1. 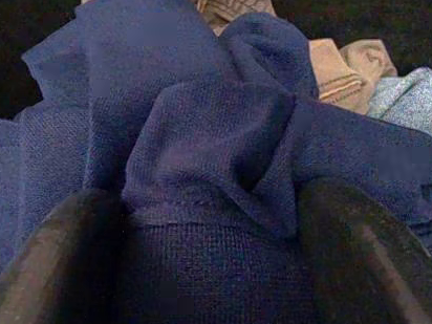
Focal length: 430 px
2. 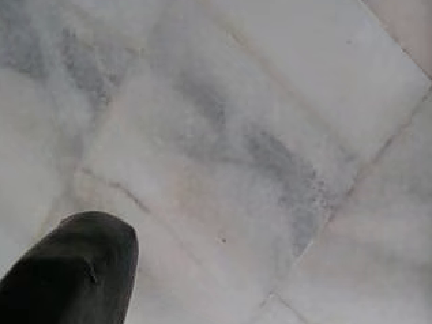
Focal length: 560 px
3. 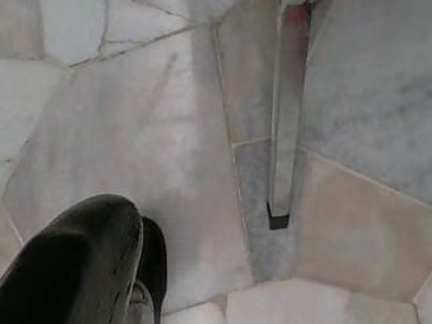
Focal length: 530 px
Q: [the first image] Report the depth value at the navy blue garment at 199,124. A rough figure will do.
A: 10 cm
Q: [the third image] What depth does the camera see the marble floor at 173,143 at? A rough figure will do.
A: 63 cm
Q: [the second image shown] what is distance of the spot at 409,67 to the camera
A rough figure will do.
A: 57 cm
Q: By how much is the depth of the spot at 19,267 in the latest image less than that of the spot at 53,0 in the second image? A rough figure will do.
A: 57 cm
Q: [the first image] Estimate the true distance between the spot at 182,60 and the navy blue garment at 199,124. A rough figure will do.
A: 3 cm
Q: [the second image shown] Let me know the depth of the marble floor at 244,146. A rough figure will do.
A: 61 cm
